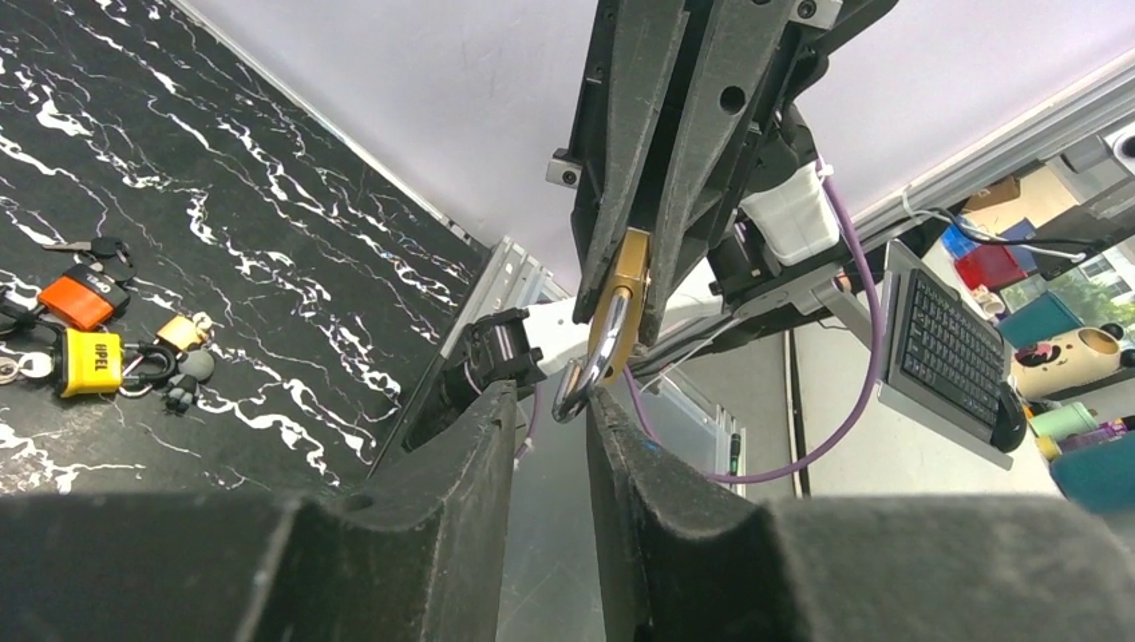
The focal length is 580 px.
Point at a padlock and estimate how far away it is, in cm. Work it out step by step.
Pixel: (84, 297)
Edges: (59, 278), (108, 317)
Apparent size = √((108 - 59)² + (317 - 278)²) = 63 px
Physical size ≈ 4.7 cm
Depth = focal length · physical size / apparent size = 580 · 4.7 / 63 = 43.3 cm
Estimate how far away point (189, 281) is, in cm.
53.7
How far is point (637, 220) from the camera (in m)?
0.181
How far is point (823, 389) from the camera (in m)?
2.972
